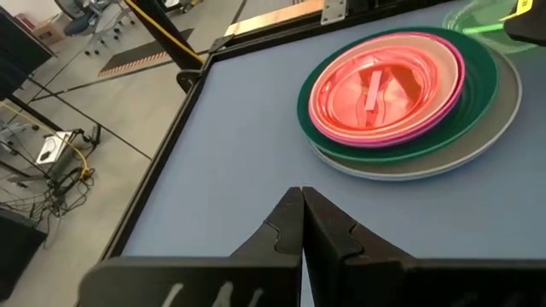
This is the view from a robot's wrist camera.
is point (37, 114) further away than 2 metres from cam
Yes.
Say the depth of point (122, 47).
3.97 metres.
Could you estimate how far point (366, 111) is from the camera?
0.36 metres.
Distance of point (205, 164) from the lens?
0.48 metres.
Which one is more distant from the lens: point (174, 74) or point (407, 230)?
Point (174, 74).
